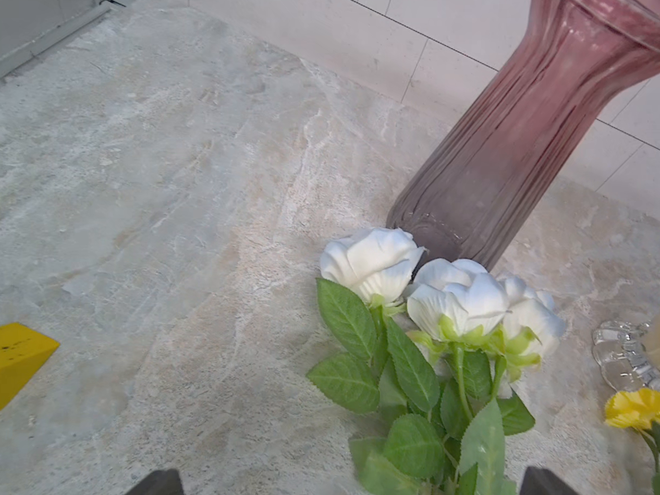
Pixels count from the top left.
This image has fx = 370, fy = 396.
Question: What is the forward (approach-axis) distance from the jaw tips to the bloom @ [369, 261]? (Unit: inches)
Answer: 6.5 inches

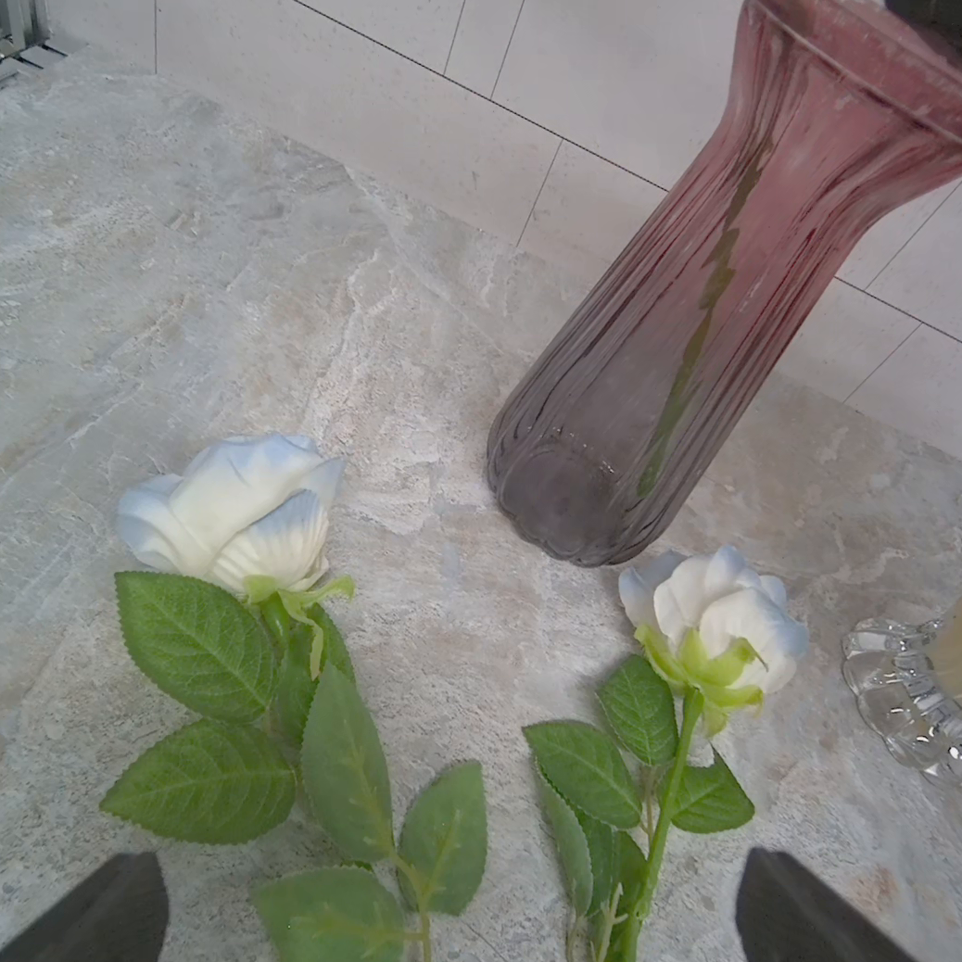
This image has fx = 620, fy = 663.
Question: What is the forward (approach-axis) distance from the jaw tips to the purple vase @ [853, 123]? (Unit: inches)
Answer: 6.1 inches

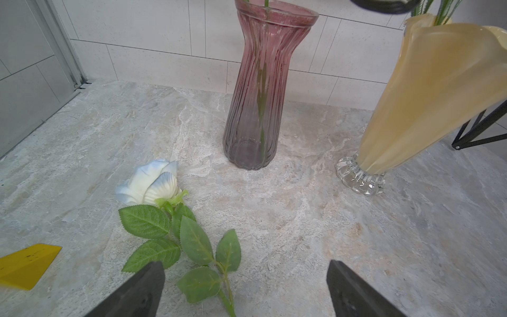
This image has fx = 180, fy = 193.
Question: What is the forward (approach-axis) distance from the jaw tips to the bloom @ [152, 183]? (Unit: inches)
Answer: 4.6 inches

